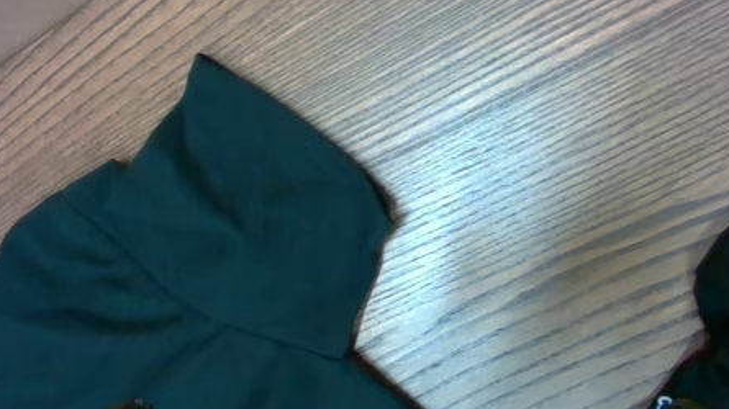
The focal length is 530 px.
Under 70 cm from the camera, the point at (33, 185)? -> Yes
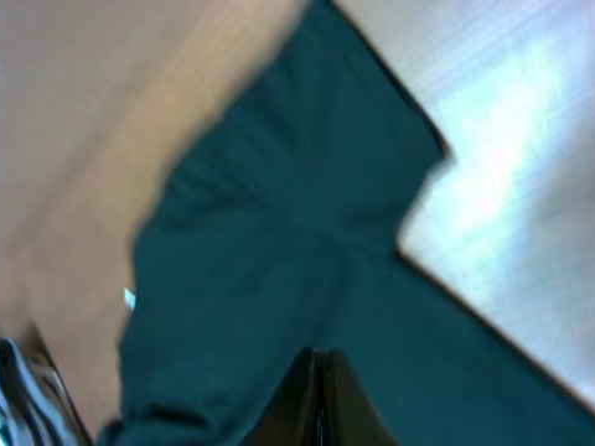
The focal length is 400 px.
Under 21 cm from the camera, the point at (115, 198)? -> No
